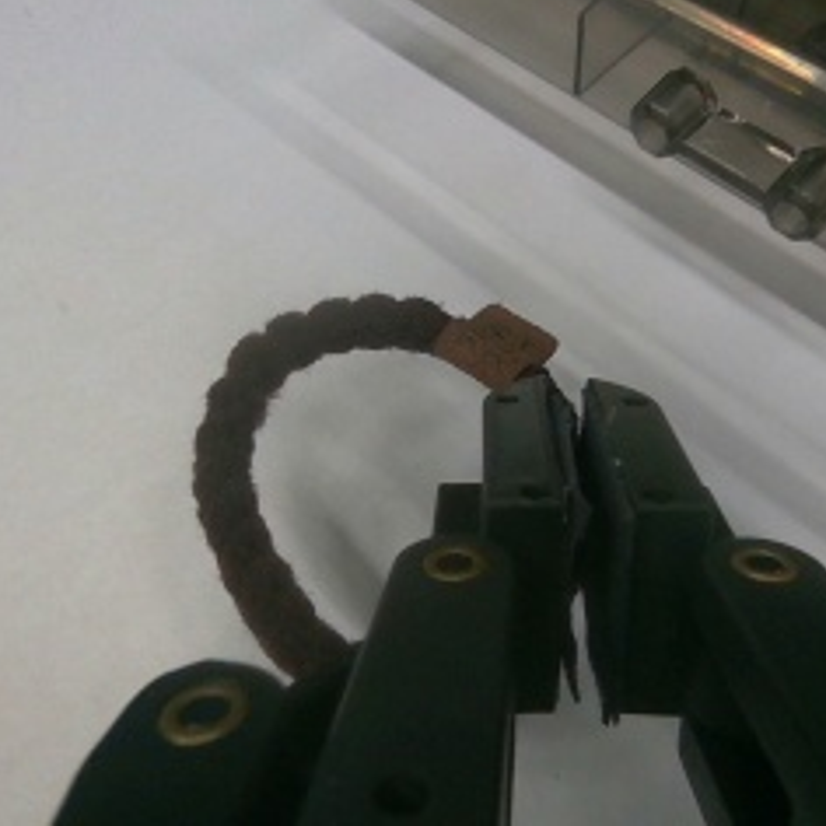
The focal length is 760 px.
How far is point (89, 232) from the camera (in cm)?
17.2
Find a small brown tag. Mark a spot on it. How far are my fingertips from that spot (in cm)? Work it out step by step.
Where the fingertips would meet: pixel (548, 449), depth: about 11.2 cm
Small brown tag: pixel (491, 344), depth: about 10.2 cm
Ahead = object depth - fingertip depth = 10.2 - 11.2 = -1.0 cm
Right of the fingertips: about -0.8 cm
Down from the fingertips: about -1.5 cm
Total distance = sqrt(ahead^2 + right^2 + down^2) = sqrt((-1.0)^2 + (-0.8)^2 + (-1.5)^2) = 2.0 cm
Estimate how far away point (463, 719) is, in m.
0.053
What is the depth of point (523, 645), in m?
0.076
